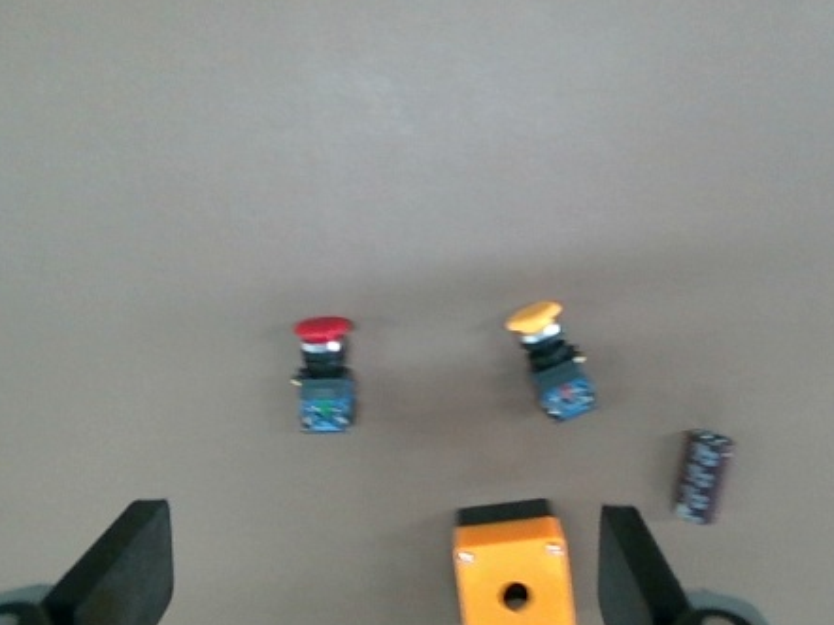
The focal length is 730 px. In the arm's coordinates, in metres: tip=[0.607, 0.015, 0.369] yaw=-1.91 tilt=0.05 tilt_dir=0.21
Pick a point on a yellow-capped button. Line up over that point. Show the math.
Yellow-capped button: at (534, 316)
Where the gripper would land: (434, 302)
Gap right in the picture ≈ 0.070 m
Gap up in the picture ≈ -0.007 m
Picture right, in the arm's axes = (cos(yaw), sin(yaw)) = (cos(-1.91), sin(-1.91)) = (-0.333, -0.943)
Picture up, in the arm's axes = (-sin(yaw), cos(yaw)) = (0.943, -0.333)
Move = gap right × picture right + gap up × picture up = 0.070 × (-0.333, -0.943) + (-0.007) × (0.943, -0.333) = (-0.030, -0.064) m
Target = tip + move = (0.607, 0.015) + (-0.030, -0.064) = (0.577, -0.049) m
Distance to move = √((-0.030)² + (-0.064)²) = 0.071 m
Lined up already (within 0.02 m)? 0.071 ≥ 0.02, so no
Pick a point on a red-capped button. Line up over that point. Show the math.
Red-capped button: at (329, 329)
Where the gripper would land: (434, 302)
Gap right in the picture ≈ -0.073 m
Gap up in the picture ≈ -0.015 m
Picture right, in the arm's axes = (cos(yaw), sin(yaw)) = (cos(-1.91), sin(-1.91)) = (-0.333, -0.943)
Picture up, in the arm's axes = (-sin(yaw), cos(yaw)) = (0.943, -0.333)
Move = gap right × picture right + gap up × picture up = -0.073 × (-0.333, -0.943) + (-0.015) × (0.943, -0.333) = (0.010, 0.074) m
Target = tip + move = (0.607, 0.015) + (0.010, 0.074) = (0.617, 0.089) m
Distance to move = √(0.010² + 0.074²) = 0.075 m
Lined up already (within 0.02 m)? 0.075 ≥ 0.02, so no
